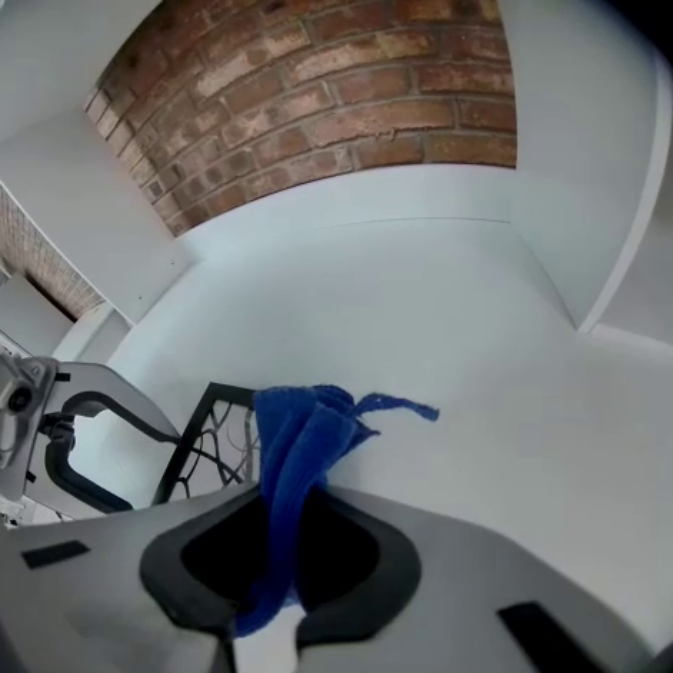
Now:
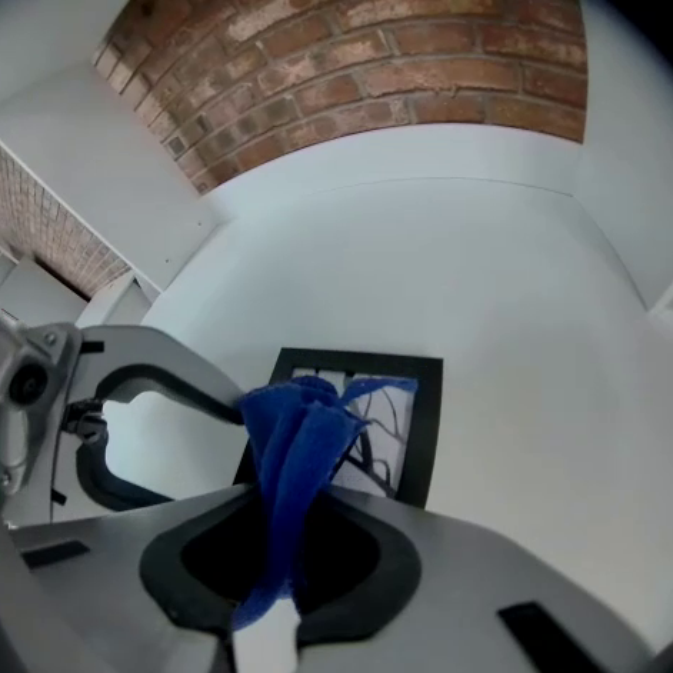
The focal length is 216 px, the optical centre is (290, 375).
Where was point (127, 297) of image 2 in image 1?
[110, 323]
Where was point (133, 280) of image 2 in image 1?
[113, 309]
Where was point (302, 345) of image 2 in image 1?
[224, 381]
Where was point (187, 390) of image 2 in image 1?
[124, 414]
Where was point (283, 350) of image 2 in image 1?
[211, 384]
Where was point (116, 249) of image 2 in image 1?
[94, 285]
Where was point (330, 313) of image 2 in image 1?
[250, 354]
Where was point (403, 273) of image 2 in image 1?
[313, 318]
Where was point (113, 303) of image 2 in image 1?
[96, 327]
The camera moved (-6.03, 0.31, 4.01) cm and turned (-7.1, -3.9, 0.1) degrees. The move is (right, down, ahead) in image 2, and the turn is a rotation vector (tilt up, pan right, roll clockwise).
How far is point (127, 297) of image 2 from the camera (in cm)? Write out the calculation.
Match in image 1: (110, 323)
Lens distortion: too large to triangulate
Depth ~ 75.6 cm
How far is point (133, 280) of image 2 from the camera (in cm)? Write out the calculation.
Match in image 1: (113, 309)
Lens distortion: too large to triangulate
Depth ~ 74.9 cm
